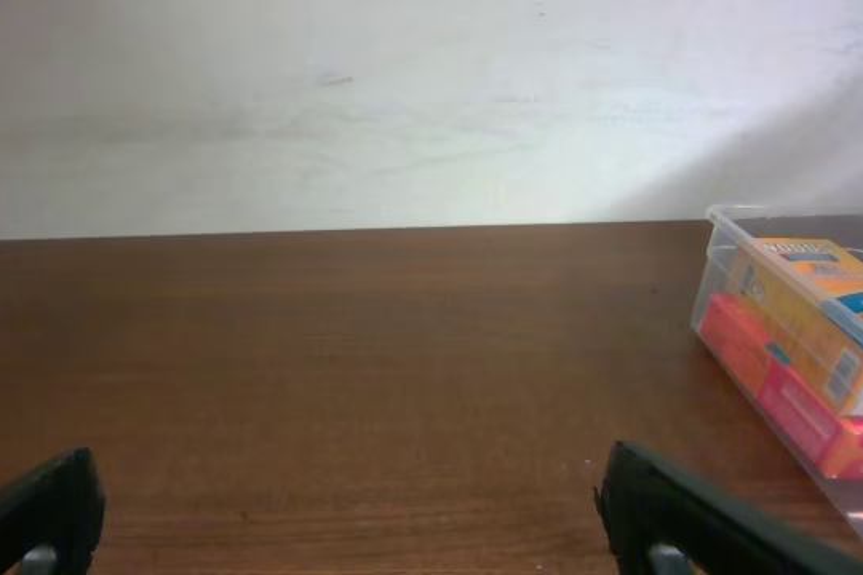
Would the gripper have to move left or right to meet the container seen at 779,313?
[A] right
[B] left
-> [A] right
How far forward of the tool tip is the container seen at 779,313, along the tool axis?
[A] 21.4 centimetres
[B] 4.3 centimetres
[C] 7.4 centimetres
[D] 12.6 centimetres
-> [A] 21.4 centimetres
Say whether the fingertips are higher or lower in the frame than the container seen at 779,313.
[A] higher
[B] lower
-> [B] lower
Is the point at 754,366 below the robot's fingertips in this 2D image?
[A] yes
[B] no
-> [B] no
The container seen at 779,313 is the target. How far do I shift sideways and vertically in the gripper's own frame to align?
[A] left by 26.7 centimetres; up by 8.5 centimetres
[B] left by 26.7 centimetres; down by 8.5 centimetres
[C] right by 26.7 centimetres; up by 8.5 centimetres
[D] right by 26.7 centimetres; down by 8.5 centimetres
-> [D] right by 26.7 centimetres; down by 8.5 centimetres
